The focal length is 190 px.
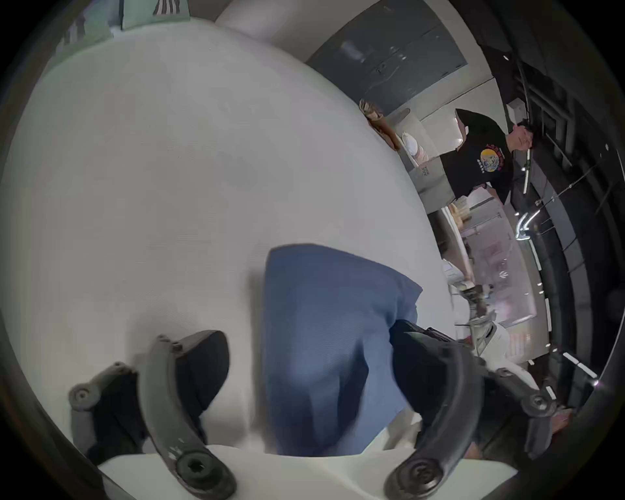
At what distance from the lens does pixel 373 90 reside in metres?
1.913

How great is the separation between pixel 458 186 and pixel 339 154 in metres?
1.153

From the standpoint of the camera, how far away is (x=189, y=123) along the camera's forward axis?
0.136 metres

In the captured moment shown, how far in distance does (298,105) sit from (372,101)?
2.735m

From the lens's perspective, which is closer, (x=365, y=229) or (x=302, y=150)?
(x=302, y=150)

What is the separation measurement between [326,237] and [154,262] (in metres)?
0.167

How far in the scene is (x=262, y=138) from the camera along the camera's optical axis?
200 millimetres

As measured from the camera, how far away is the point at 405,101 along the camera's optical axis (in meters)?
1.977

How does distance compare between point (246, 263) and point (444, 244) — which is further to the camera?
point (444, 244)

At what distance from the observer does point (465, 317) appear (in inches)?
112.57

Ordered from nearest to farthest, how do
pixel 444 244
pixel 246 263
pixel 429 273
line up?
1. pixel 246 263
2. pixel 429 273
3. pixel 444 244

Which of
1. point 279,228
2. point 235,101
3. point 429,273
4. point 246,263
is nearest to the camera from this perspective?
point 246,263

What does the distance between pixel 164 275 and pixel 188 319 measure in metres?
0.032

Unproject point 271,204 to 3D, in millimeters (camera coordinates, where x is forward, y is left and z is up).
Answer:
(172, 40, 43)

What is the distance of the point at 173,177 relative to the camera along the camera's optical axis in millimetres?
114

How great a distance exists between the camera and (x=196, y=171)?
130mm

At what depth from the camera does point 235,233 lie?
13.6 centimetres

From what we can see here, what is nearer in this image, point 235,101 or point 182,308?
point 182,308

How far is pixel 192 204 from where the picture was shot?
0.392 ft

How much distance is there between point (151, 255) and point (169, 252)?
0.013 m

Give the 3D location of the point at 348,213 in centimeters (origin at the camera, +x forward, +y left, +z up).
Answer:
(26.1, -5.1, 5.3)

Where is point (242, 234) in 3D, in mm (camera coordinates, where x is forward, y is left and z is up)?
(141, 56, 12)

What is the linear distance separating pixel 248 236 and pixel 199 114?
0.537 ft
